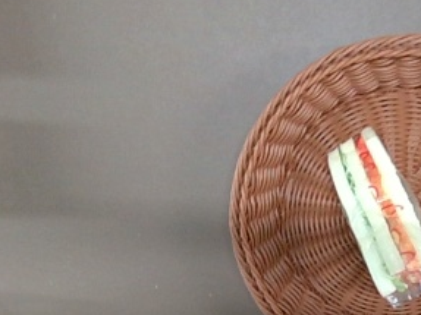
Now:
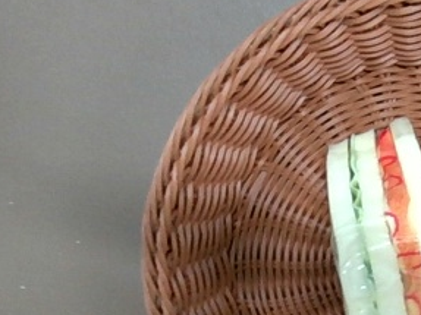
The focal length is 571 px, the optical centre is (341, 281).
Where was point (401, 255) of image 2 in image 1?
[383, 208]
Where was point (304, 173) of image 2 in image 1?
[316, 173]
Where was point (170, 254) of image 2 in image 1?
[249, 240]
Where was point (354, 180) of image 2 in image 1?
[347, 171]
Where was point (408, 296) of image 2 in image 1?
[391, 230]
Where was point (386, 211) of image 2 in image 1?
[369, 185]
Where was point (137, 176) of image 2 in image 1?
[213, 199]
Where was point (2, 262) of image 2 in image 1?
[140, 274]
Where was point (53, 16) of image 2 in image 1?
[142, 114]
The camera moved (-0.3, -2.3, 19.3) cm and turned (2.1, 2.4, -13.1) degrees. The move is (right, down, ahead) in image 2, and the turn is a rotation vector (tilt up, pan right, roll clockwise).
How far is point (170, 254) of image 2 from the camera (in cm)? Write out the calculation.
Match in image 1: (249, 240)
Lens distortion: small
Corrected for the turn = (249, 240) rotated by (-2.1, -2.4, 13.1) degrees = (234, 238)
Parallax in x = 234 - 170 = 64 px
Pixels from centre = 234 - 341 = -107 px
Depth = (focal length × move right - pixels from centre × move ahead) / parallax = (571 × (-0.3) - (-107) × 19.3) / 64 = (-171.3 - (-2065.1)) / 64 = 1893.8 / 64 = 29.6 cm
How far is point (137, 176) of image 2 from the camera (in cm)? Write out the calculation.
Match in image 1: (213, 199)
Lens distortion: small
Corrected for the turn = (213, 199) rotated by (-2.1, -2.4, 13.1) degrees = (208, 190)
Parallax in x = 208 - 137 = 71 px
Pixels from centre = 208 - 341 = -133 px
Depth = (focal length × move right - pixels from centre × move ahead) / parallax = (571 × (-0.3) - (-133) × 19.3) / 71 = (-171.3 - (-2566.9)) / 71 = 2395.6 / 71 = 33.7 cm
